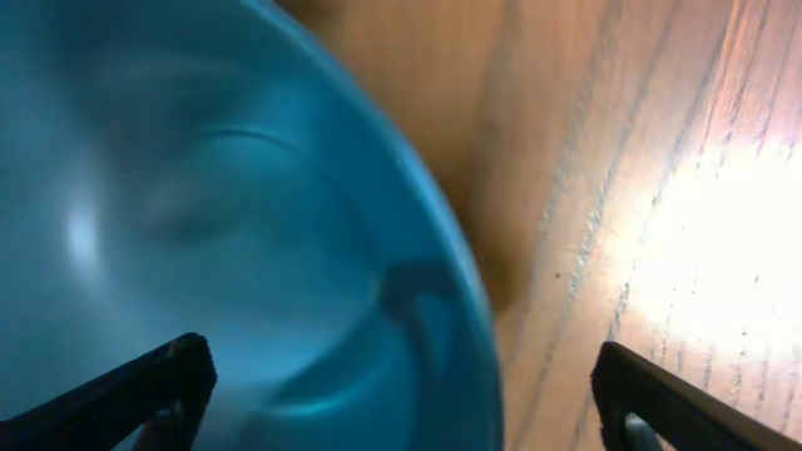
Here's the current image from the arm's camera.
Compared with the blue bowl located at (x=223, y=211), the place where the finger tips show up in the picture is lower.
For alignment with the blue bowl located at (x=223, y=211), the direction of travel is left.
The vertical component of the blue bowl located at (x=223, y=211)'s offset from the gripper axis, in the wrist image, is 1.9 cm up.
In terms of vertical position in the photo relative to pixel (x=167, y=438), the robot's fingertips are further up.
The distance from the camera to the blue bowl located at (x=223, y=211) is 13.5 cm.
